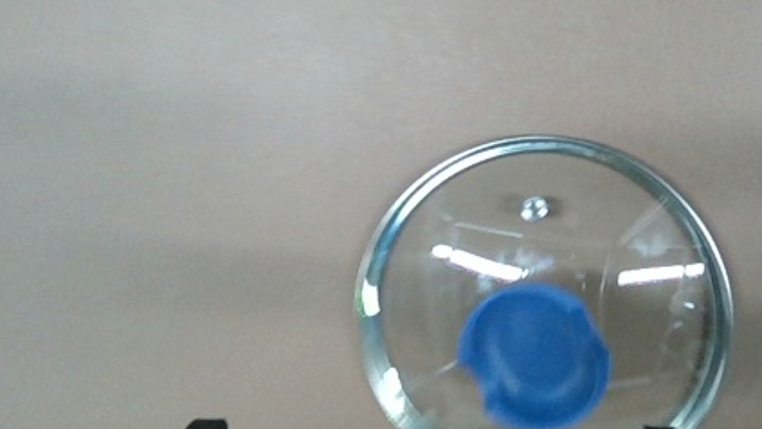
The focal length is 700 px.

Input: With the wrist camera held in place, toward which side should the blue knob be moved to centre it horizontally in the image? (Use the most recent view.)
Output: left
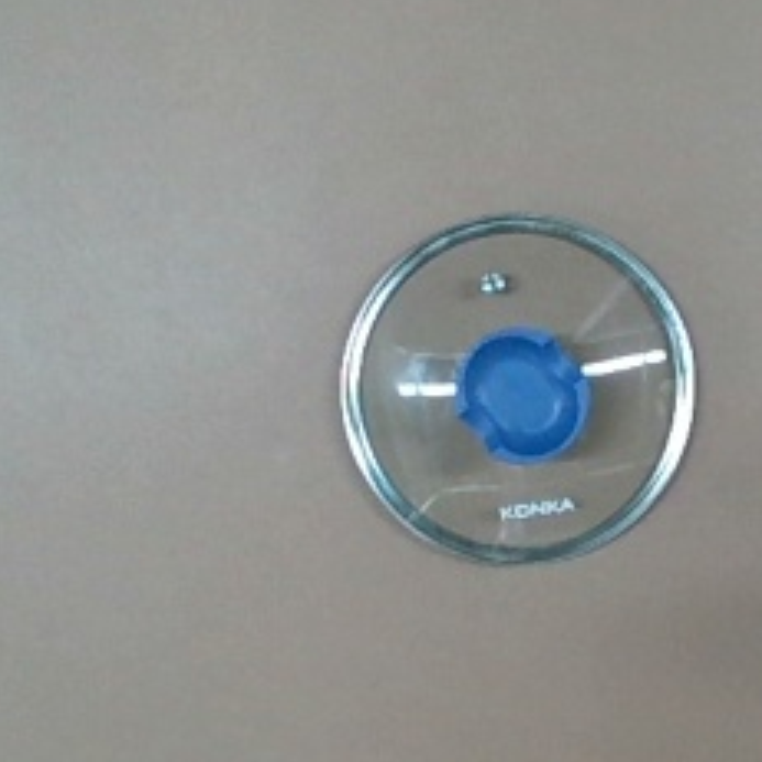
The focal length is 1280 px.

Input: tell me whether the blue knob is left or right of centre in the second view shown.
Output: right
